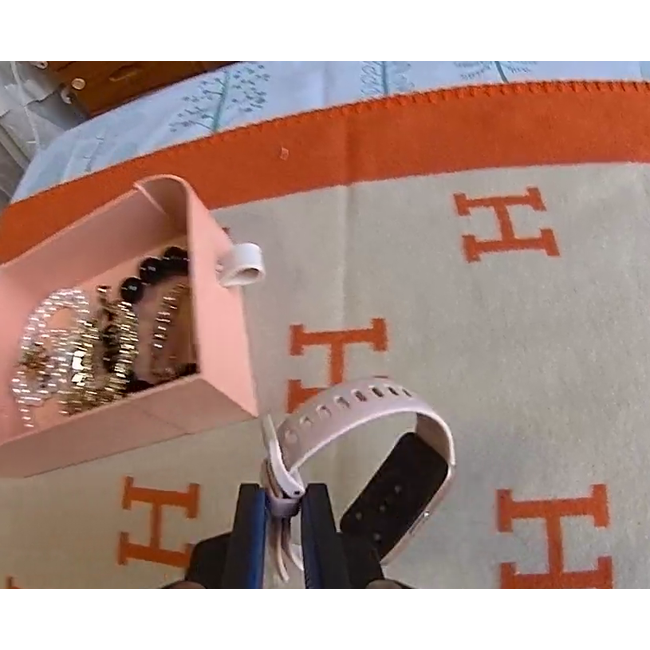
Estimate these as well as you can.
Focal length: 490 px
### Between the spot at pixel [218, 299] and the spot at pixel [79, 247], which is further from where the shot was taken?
the spot at pixel [79, 247]

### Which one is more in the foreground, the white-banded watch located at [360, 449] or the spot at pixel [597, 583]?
the spot at pixel [597, 583]

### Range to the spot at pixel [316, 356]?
222 millimetres

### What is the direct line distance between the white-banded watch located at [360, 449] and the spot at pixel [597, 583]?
112 millimetres

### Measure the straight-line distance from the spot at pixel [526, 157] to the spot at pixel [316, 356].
159 millimetres

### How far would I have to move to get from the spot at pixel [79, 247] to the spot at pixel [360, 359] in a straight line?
186 millimetres

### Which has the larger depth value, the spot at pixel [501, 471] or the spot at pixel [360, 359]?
the spot at pixel [360, 359]

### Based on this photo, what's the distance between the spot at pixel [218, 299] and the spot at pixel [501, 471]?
141 millimetres

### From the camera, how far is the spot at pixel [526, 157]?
241 millimetres

